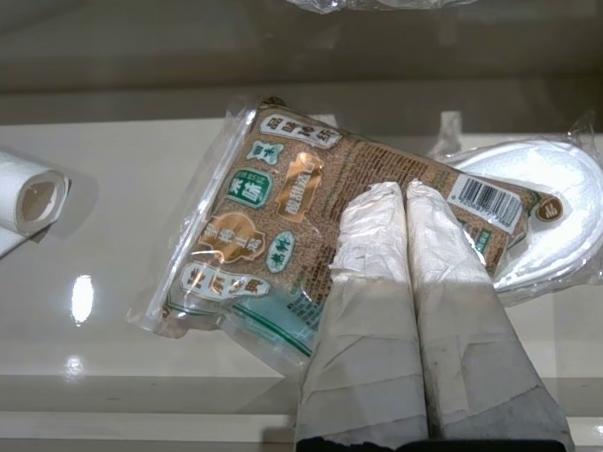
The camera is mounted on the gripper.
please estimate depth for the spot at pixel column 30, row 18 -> Looks like 37.1 centimetres.
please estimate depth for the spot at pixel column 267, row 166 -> Looks like 40.7 centimetres.
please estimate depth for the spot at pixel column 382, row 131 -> Looks like 46.0 centimetres.
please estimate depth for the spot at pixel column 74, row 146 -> Looks like 50.7 centimetres.
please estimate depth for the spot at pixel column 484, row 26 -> Looks like 35.9 centimetres.
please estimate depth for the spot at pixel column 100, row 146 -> Looks like 50.3 centimetres.
